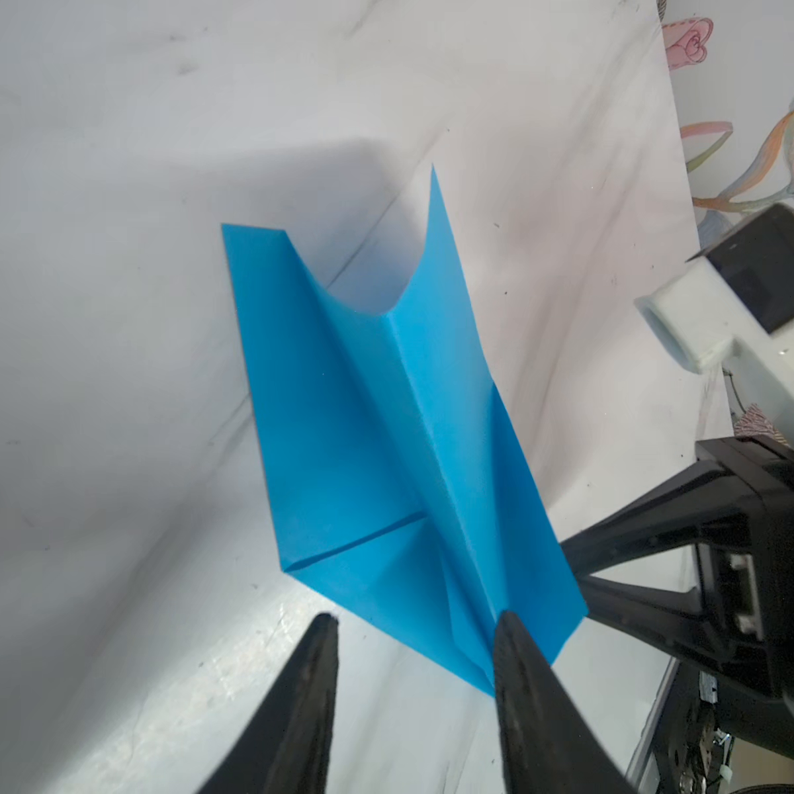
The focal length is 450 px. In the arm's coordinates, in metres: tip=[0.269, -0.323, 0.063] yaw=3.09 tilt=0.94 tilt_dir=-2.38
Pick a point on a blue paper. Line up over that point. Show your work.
Blue paper: at (412, 527)
Spot straight below the gripper: (291, 594)
Gap right in the image ~ 0.046 m
Gap up in the image ~ 0.014 m
Image right, in the arm's axes = (cos(yaw), sin(yaw)) = (cos(3.09), sin(3.09)) = (-0.999, 0.052)
Image up, in the arm's axes = (-sin(yaw), cos(yaw)) = (-0.052, -0.999)
Move = gap right * image right + gap up * image up = 0.046 * (-0.999, 0.052) + 0.014 * (-0.052, -0.999) = (-0.047, -0.012) m
Goal = tip + move = (0.269, -0.323) + (-0.047, -0.012) = (0.222, -0.335) m
Length of the move = sqrt((-0.047)**2 + (-0.012)**2) = 0.049 m
Already lined up (within 0.02 m)? 0.049 >= 0.02, so no
